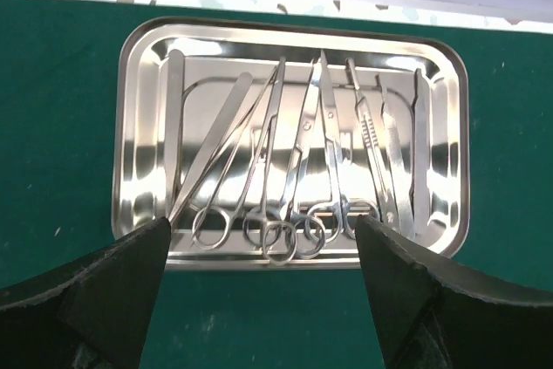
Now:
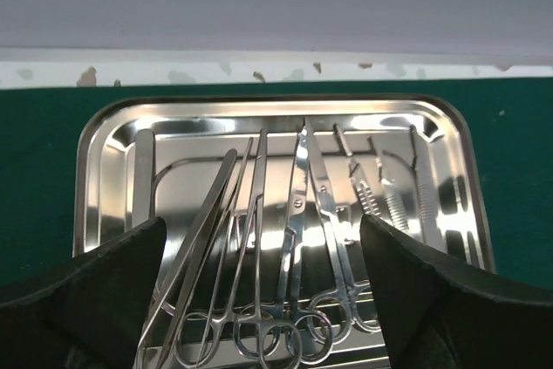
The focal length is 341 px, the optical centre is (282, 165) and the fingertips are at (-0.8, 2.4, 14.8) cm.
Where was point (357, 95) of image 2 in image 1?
[370, 34]
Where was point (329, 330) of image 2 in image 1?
[322, 233]
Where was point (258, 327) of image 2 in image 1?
[263, 225]
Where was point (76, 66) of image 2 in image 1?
out of view
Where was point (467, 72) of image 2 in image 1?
[477, 22]
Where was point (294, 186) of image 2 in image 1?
[305, 111]
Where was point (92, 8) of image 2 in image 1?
out of view
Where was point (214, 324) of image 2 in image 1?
[226, 218]
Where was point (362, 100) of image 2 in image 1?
[374, 40]
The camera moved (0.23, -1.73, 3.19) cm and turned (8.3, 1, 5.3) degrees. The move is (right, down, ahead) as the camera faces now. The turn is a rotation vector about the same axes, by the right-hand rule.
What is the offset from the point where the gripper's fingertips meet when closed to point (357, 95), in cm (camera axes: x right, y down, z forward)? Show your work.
In image 1: (370, 34)
Lens distortion: small, but there's too little parallax to triangulate reliably
Depth ≈ 22.7 cm
Right of the camera = (x − centre x) × depth / focal length = (357 − 282) × 22.7 / 341 = 5.0 cm
Down from the camera = (y − centre y) × depth / focal length = (95 − 165) × 22.7 / 341 = -4.7 cm
Offset = (right, down, depth) − fingertips = (5.0, -4.7, 22.7) − (-0.8, 2.4, 14.8) = (5.8, -7.1, 7.9) cm
If I closed now, would that point be between the fingertips? no
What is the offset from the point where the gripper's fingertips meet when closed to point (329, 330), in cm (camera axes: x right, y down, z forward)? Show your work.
In image 1: (322, 233)
Lens distortion: small
Without the rotation = (322, 233) rotated by (-8.3, -1, -5.3) degrees = (326, 282)
Parallax in y = 282 − 330 = -48 px
Pixels from centre = 282 − 165 = 117 px
Depth = (focal length × move down − pixels from centre × move ahead) / parallax = (341 × (-1.73) − 117 × 3.19) / (-48) = (-589.93 − 373.23) / (-48) = -963.16 / (-48) = 20.1 cm
Right of the camera = (x − centre x) × depth / focal length = (329 − 282) × 20.1 / 341 = 2.8 cm
Down from the camera = (y − centre y) × depth / focal length = (330 − 165) × 20.1 / 341 = 9.7 cm
Offset = (right, down, depth) − fingertips = (2.8, 9.7, 20.1) − (-0.8, 2.4, 14.8) = (3.6, 7.3, 5.3) cm
If I closed now, would that point be between the fingertips? no
